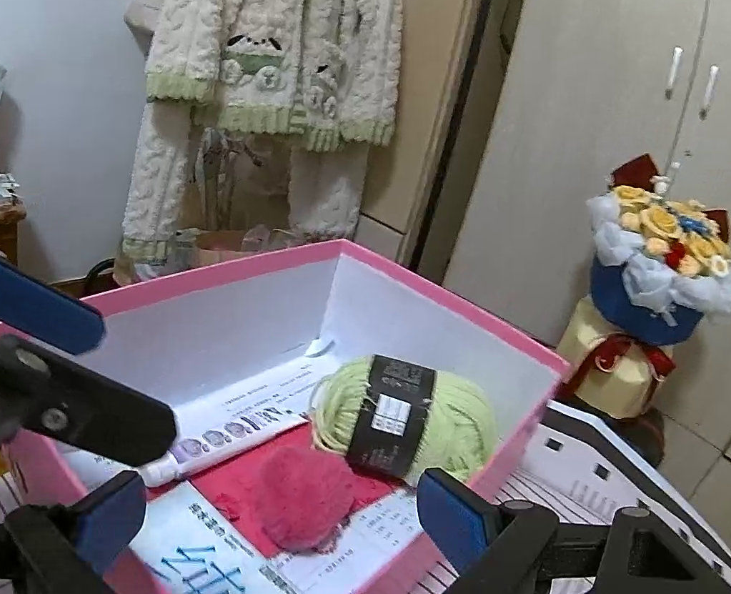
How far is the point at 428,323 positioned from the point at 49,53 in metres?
1.33

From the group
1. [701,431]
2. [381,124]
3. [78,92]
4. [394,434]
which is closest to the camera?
[394,434]

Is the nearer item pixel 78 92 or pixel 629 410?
pixel 629 410

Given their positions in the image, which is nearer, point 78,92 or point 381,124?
point 381,124

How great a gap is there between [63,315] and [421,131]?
3.790 feet

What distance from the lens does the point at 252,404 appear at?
1.249ft

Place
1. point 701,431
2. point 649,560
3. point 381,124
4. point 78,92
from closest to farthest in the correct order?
1. point 649,560
2. point 701,431
3. point 381,124
4. point 78,92

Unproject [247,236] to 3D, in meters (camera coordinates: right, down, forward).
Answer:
(-0.282, -0.150, 1.265)

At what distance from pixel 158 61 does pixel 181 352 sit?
72.0 centimetres

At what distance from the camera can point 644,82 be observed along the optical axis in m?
0.82

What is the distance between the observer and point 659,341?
0.71m

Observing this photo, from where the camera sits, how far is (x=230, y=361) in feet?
1.23

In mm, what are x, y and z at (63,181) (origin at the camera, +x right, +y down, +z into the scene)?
(-850, -357, 1336)

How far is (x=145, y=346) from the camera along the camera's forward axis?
0.30m

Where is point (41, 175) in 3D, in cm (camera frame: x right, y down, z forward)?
(-89.1, -37.0, 127.3)

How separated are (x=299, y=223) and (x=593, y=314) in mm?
765

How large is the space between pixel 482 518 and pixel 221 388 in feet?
1.02

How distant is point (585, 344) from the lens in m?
0.79

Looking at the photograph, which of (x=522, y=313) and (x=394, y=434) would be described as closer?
(x=394, y=434)

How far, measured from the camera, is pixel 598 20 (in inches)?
32.88

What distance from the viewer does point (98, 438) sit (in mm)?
109

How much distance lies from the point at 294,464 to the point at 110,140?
142.9 cm

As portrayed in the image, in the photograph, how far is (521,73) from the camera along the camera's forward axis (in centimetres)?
94.6
